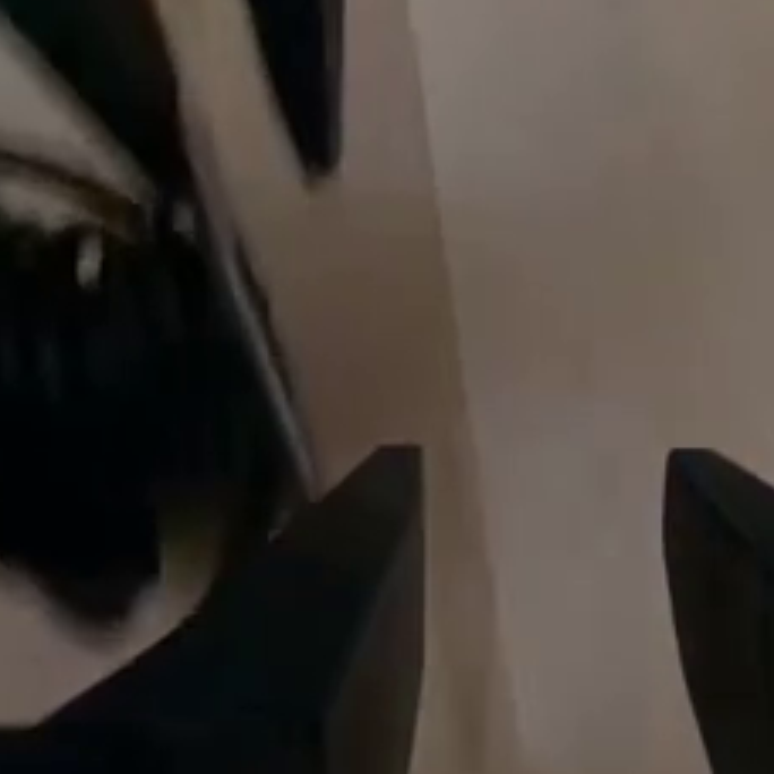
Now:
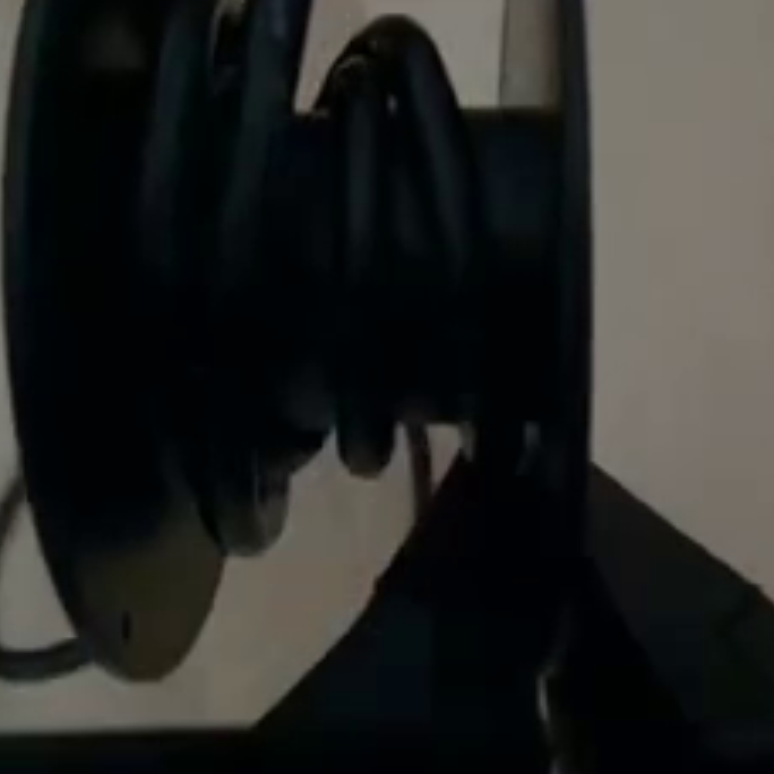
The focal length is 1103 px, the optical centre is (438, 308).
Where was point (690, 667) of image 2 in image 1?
on the gripper
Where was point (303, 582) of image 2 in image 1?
hidden
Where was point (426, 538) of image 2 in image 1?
on the gripper
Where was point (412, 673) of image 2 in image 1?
on the gripper
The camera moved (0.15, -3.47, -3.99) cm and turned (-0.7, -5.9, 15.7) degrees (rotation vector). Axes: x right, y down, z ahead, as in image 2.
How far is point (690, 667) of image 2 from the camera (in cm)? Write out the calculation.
In image 1: it moves with the camera, so can't triangulate
Depth by eye ≈ 6.4 cm
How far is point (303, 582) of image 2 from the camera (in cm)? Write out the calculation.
In image 1: hidden, so can't triangulate
Depth by eye ≈ 23.3 cm
